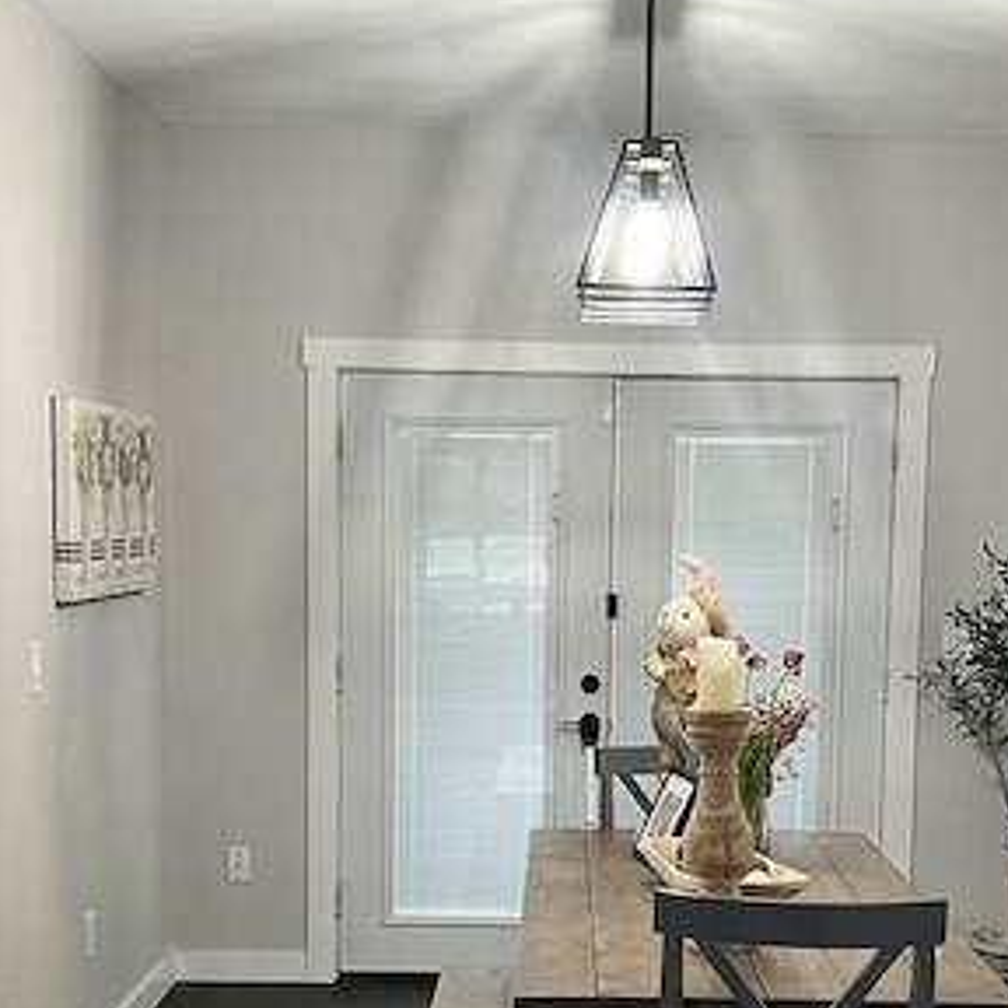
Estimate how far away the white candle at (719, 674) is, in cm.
360.2
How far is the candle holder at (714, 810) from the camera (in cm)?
380.5
